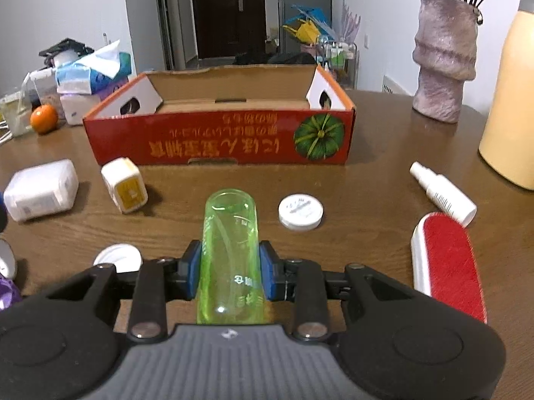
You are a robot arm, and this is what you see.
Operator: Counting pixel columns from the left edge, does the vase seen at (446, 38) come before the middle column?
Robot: No
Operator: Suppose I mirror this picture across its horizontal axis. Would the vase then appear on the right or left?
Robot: Right
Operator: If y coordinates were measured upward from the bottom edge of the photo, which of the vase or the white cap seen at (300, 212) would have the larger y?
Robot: The vase
